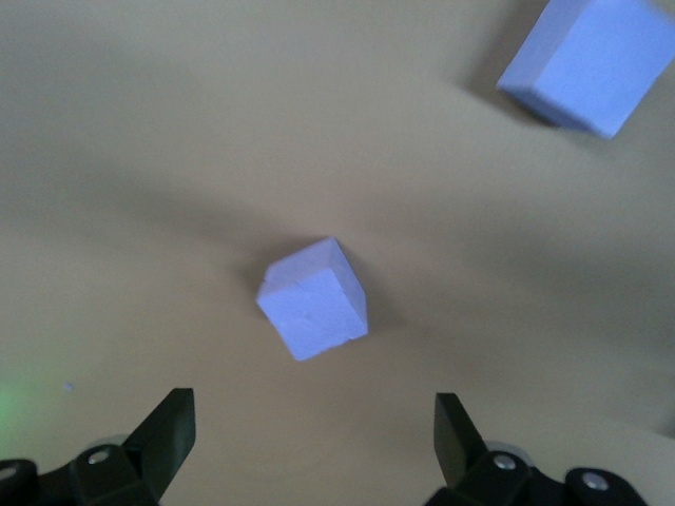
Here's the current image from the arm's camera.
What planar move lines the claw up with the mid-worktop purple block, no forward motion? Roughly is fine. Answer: Right 14 centimetres, up 16 centimetres.
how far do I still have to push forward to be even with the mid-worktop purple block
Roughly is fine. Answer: 7 centimetres.
